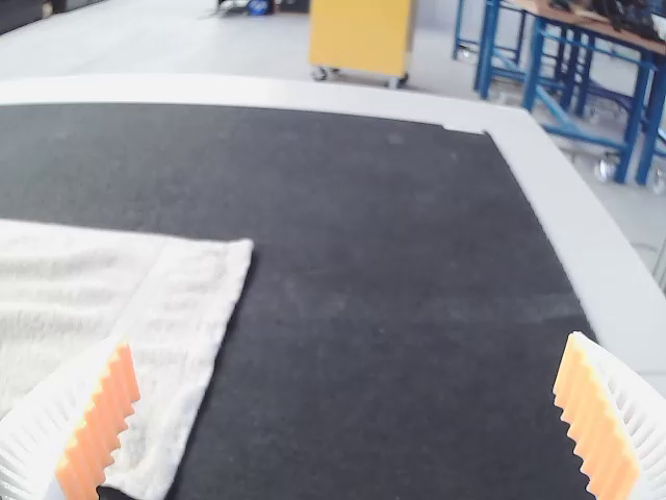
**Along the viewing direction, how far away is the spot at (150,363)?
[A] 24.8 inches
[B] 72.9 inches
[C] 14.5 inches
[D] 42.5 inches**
[C]

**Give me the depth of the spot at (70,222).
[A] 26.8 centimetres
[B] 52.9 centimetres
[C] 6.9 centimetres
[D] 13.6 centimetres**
[B]

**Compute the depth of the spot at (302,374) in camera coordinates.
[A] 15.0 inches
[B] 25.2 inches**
[A]

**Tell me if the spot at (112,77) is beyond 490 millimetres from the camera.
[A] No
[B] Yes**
[B]

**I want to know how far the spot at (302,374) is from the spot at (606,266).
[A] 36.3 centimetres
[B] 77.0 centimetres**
[A]

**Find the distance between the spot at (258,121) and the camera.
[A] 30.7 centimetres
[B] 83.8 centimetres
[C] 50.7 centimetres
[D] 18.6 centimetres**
[B]

